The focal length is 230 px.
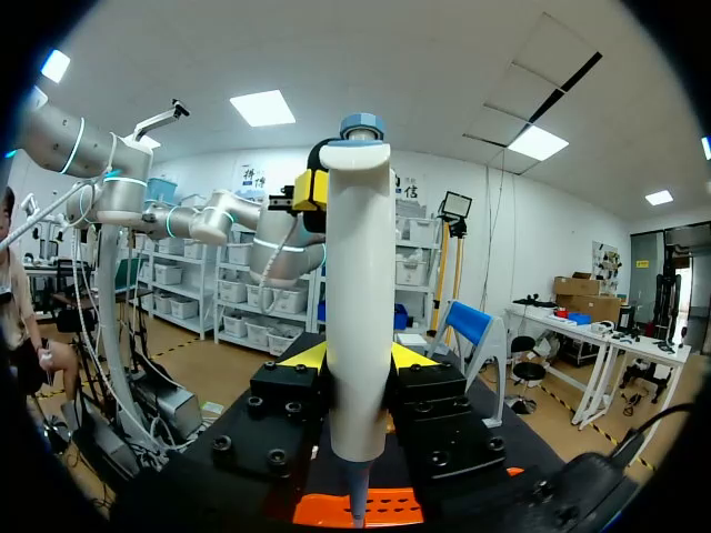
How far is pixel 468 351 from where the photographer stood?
102.15 inches

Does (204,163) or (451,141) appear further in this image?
(204,163)

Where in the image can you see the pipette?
(358, 279)

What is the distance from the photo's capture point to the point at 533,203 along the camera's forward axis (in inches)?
105.70

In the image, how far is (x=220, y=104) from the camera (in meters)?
1.777

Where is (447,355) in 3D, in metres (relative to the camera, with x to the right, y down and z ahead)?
(0.363, 0.405, 0.873)

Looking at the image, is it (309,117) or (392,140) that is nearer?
(309,117)

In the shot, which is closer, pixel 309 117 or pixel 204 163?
pixel 309 117

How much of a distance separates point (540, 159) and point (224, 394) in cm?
409.7

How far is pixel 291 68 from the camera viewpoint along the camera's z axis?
1.394 metres

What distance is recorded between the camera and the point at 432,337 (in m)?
2.024

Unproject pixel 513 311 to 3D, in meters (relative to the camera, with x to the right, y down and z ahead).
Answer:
(1.719, 0.587, 2.168)

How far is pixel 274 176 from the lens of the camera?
2.845 metres

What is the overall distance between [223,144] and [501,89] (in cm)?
349.7

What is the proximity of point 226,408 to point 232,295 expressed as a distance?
1.311m

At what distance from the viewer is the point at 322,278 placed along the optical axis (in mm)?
2232

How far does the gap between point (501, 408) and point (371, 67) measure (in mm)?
2118

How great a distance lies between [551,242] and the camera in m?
2.640
